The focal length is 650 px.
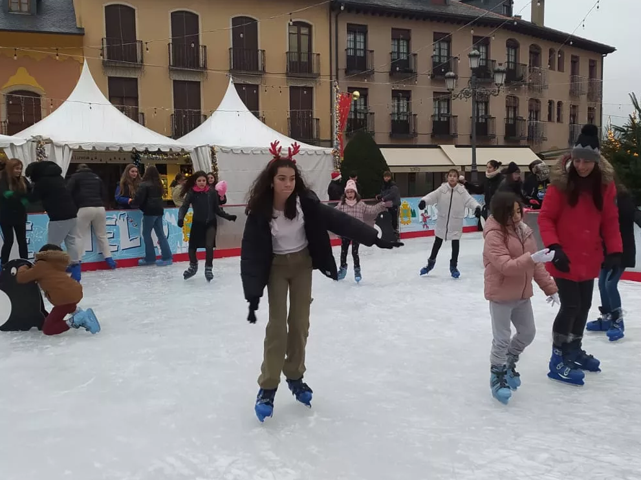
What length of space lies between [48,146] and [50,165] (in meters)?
5.29

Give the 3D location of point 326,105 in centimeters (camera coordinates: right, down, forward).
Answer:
(28, -520, 2514)

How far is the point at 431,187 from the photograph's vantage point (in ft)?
88.8

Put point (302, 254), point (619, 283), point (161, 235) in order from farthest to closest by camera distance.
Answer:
point (161, 235)
point (619, 283)
point (302, 254)

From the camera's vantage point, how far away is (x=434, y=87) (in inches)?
1064

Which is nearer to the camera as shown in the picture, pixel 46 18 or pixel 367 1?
pixel 46 18

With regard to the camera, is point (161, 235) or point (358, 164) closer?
point (161, 235)

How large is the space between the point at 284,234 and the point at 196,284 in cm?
529

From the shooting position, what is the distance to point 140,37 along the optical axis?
73.1 feet

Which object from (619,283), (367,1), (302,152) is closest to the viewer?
(619,283)

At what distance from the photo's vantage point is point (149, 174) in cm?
1059

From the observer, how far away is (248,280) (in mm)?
3570

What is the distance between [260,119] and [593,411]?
2138 cm

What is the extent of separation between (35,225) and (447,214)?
586cm

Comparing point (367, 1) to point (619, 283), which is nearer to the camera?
point (619, 283)

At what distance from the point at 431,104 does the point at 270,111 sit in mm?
7119

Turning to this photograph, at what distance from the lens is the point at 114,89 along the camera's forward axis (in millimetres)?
22041

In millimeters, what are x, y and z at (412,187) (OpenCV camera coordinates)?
(3898, -2201, 27039)

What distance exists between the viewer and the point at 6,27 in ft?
67.0

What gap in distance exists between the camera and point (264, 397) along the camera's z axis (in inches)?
144

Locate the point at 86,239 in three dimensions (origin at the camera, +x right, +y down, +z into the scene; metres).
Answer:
(-3.48, -0.01, 10.13)

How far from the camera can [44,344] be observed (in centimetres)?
573

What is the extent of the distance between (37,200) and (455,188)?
5.30 m
